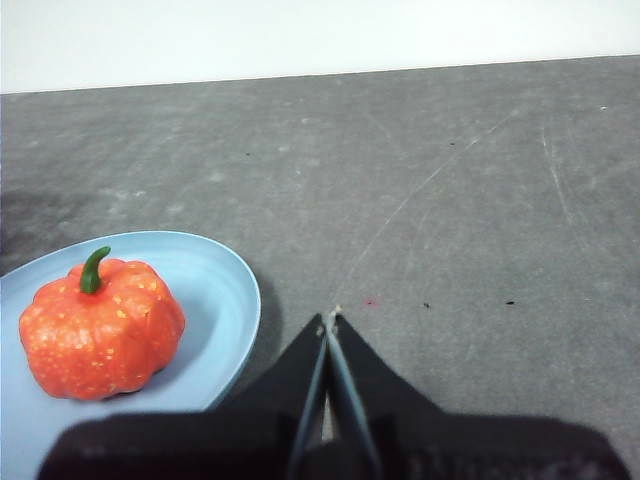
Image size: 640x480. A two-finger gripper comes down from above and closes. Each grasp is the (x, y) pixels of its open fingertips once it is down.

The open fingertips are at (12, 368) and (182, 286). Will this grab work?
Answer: Yes

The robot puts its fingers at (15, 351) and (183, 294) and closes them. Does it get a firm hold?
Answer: Yes

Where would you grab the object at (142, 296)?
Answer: [[11, 364], [179, 282]]

